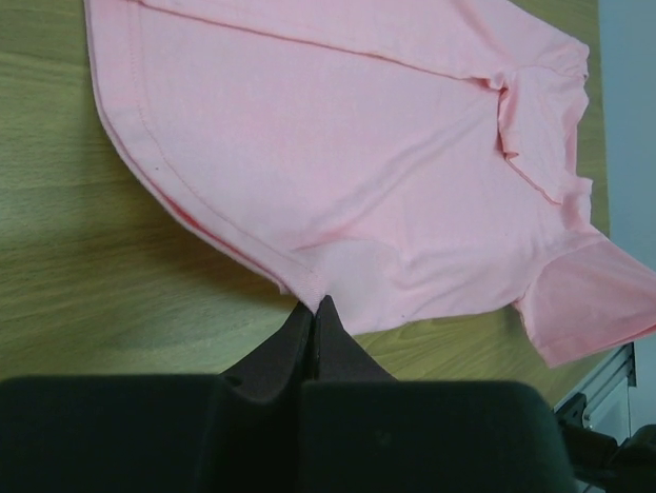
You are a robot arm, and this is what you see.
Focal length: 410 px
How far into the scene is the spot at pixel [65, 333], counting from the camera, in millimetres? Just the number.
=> 194
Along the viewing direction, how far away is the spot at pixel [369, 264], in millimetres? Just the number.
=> 304
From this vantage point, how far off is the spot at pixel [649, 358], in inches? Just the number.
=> 28.4
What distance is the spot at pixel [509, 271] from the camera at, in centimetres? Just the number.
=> 43.2
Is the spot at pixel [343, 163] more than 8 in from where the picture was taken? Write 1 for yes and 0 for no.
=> 1
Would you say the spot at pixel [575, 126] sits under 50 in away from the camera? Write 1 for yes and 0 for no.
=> 1
